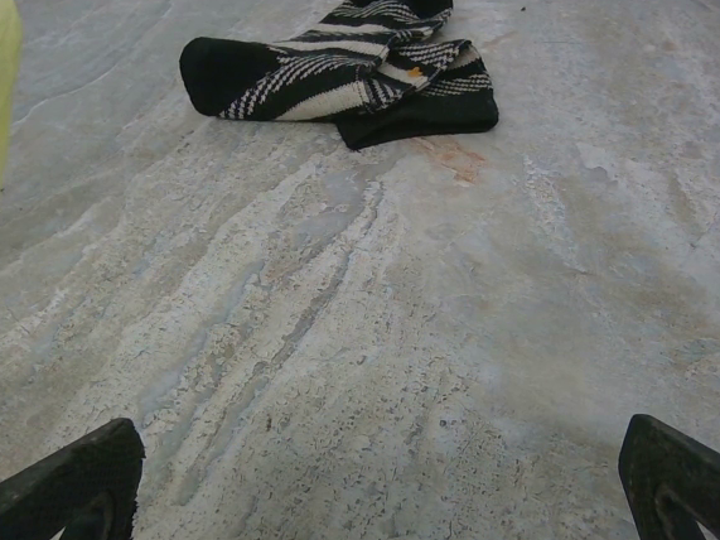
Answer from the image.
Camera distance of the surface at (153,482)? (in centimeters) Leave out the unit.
12.9
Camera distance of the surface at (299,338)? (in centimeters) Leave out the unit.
15.4
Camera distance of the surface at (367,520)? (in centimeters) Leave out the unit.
11.8
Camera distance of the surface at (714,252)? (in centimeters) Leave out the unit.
16.0
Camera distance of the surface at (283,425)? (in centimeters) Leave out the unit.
13.6
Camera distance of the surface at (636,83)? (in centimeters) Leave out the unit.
23.1
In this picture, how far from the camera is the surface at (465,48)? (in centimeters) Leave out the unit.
23.9
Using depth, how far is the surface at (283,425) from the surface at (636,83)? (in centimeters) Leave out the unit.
22.3
